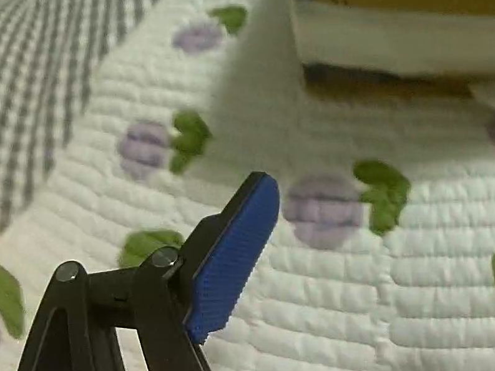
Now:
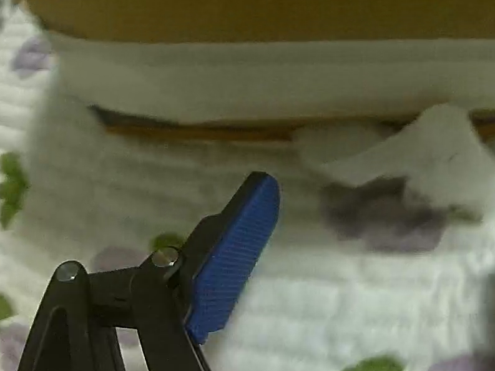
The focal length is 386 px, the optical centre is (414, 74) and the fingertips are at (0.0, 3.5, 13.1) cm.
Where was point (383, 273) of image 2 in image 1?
out of view
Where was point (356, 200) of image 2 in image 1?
out of view
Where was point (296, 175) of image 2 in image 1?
[464, 115]
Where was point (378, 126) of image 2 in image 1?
out of view
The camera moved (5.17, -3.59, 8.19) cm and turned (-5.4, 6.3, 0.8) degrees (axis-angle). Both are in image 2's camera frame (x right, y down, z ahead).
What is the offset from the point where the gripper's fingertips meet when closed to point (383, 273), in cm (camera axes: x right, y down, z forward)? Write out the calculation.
Match in image 1: out of view, so can't triangulate
Estimated depth ≈ 11.8 cm
Right of the camera ≈ -1.0 cm
Down from the camera ≈ 6.7 cm
Offset = (right, down, depth) - fingertips = (-1.0, 6.7, 11.8) - (0.0, 3.5, 13.1) = (-1.0, 3.2, -1.3) cm
Is that point where the fingertips would close? no
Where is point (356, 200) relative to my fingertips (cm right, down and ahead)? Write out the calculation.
Match in image 1: out of view, so can't triangulate
Estimated depth ≈ 13.7 cm
Right of the camera ≈ -2.1 cm
Down from the camera ≈ 4.7 cm
Offset = (right, down, depth) - fingertips = (-2.1, 4.7, 13.7) - (0.0, 3.5, 13.1) = (-2.1, 1.2, 0.6) cm
Is that point where the fingertips would close? maybe
